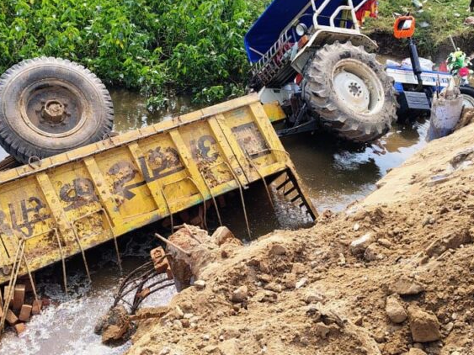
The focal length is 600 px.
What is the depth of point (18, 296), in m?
5.480
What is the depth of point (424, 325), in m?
3.717
